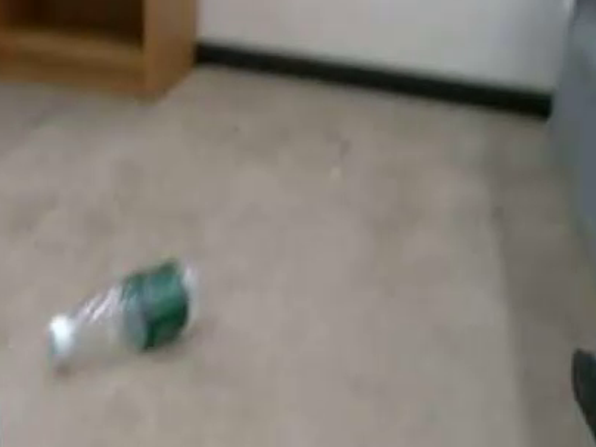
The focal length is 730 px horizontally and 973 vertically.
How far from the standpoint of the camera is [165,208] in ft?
3.49

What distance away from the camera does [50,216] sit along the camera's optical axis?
100.1 centimetres

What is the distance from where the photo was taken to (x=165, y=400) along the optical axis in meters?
0.69

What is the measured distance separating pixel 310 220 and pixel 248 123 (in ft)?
1.28

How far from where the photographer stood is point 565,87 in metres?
1.27

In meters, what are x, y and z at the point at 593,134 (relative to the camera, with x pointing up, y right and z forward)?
(0.085, 0.388, 1.014)

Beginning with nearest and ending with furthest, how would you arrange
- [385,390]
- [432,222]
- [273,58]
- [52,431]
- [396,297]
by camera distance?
[52,431]
[385,390]
[396,297]
[432,222]
[273,58]

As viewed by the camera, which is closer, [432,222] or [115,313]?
[115,313]

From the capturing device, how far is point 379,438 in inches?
26.84

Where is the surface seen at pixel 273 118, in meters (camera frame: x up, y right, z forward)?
(0.156, -0.054, 1.486)

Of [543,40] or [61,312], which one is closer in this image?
[61,312]

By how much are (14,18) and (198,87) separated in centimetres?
43.2

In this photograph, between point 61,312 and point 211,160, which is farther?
point 211,160

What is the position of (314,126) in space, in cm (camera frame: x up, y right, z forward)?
(14.3, 2.9, 147.6)

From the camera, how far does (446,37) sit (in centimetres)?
166.5

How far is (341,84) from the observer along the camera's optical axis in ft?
5.68

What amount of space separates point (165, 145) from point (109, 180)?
0.604ft

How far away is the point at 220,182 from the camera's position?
1.18 metres

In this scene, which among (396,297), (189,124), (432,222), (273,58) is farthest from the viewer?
(273,58)

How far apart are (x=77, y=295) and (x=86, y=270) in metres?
0.05

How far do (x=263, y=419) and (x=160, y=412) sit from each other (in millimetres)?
98

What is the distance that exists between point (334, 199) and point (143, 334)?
19.31 inches

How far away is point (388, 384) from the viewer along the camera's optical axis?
758mm
